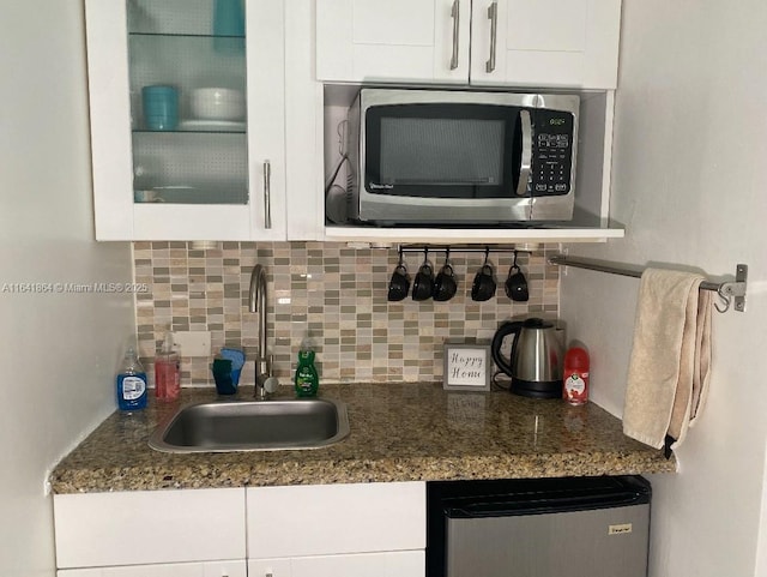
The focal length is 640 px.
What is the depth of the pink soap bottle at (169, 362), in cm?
189.6
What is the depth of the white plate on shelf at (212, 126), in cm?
166.0
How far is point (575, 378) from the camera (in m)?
1.840
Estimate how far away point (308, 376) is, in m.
1.909
